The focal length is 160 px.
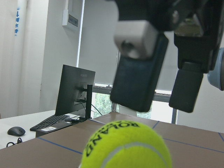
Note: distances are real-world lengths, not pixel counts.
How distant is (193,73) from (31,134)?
3.524 feet

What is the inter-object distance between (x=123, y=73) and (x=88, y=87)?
112.4cm

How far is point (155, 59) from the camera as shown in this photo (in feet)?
0.262

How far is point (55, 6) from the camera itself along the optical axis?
7.680 feet

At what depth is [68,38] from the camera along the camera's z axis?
2.636 m

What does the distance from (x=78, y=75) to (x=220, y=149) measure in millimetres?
932

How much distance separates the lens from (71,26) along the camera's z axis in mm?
2614

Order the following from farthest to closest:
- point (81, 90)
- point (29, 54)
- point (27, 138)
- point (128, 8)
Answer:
point (29, 54) > point (81, 90) > point (27, 138) > point (128, 8)

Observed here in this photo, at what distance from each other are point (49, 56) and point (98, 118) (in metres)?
1.569

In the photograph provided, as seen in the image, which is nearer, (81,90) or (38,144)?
(38,144)

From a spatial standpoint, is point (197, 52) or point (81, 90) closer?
point (197, 52)

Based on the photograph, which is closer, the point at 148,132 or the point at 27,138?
the point at 148,132

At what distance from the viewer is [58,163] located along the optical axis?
52.5 centimetres

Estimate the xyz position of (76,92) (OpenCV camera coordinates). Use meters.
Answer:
(-0.252, 0.056, 1.165)

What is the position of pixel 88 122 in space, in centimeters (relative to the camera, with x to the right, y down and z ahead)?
(-14.7, 23.8, 101.0)

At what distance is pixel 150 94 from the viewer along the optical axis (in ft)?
0.273

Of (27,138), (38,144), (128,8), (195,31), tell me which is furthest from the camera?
(27,138)

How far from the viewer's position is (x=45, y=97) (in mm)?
2316

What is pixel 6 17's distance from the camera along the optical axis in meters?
2.352

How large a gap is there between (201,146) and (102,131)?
872 mm

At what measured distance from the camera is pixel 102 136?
10.1 cm

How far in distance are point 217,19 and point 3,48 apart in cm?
285.8

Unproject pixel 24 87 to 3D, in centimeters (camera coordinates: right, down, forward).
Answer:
(-126.7, 3.3, 233.7)
